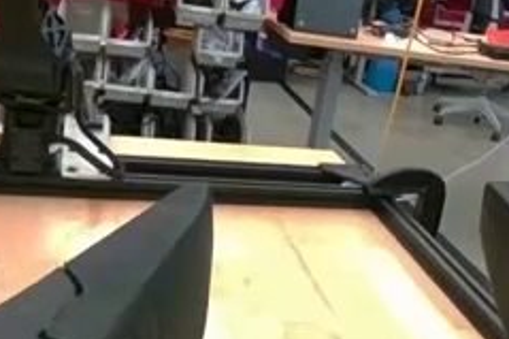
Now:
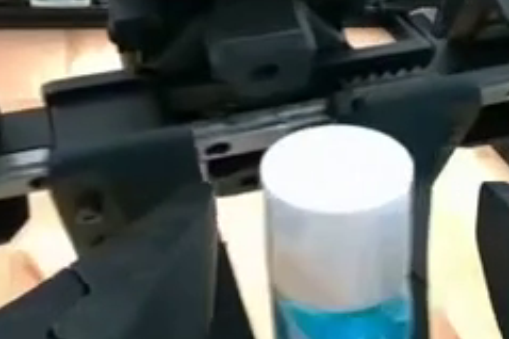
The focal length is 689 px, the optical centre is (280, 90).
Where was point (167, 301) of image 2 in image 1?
on the gripper
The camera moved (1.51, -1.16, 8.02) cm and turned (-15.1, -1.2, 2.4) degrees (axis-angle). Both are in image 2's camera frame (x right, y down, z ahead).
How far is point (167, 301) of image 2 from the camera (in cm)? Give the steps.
In image 1: it moves with the camera, so can't triangulate
Depth ≈ 7.5 cm
